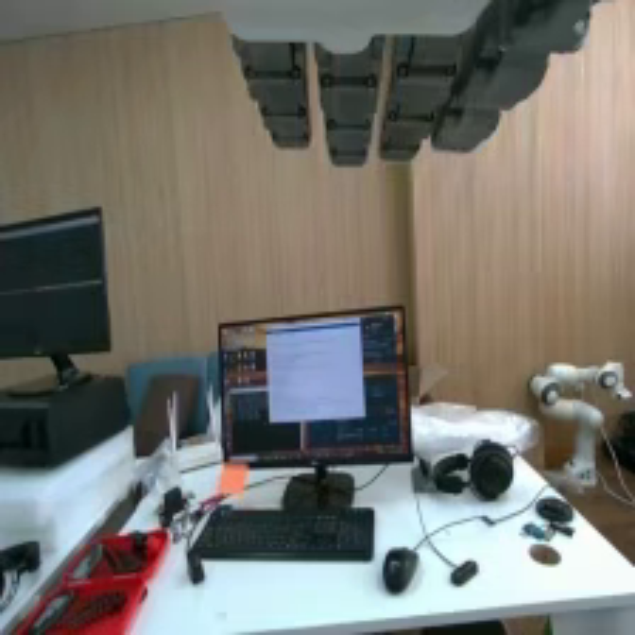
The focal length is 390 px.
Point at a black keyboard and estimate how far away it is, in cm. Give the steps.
Location: (228, 534)
Opposite edges: (202, 532), (373, 535)
Size in pixels = sqrt((373 - 202)^2 + (535 - 532)^2) = 171 px
Real size: about 43.3 cm
Distance = focal length * real size / size in pixels = 390 * 43.3 / 171 = 98.8 cm
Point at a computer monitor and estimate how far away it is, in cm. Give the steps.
Location: (307, 392)
Opposite edges: (221, 414), (405, 404)
Size in pixels = sqrt((405 - 221)^2 + (414 - 404)^2) = 184 px
Real size: about 52.5 cm
Distance = focal length * real size / size in pixels = 390 * 52.5 / 184 = 111.3 cm
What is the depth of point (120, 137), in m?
2.73
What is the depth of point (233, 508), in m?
1.07
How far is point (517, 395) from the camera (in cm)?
260.1
